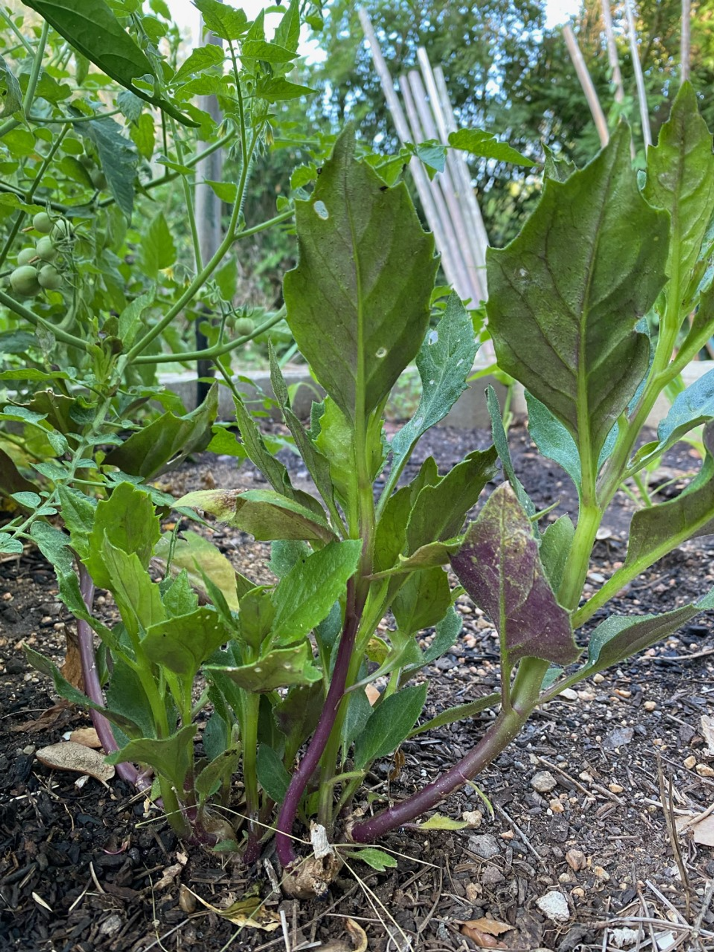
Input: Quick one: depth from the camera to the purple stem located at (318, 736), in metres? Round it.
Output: roughly 0.41 metres
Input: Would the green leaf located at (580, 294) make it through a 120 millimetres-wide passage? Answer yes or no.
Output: yes
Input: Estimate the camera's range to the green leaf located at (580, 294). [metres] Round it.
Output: roughly 0.35 metres
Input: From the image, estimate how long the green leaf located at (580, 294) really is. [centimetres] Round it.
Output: roughly 13 centimetres
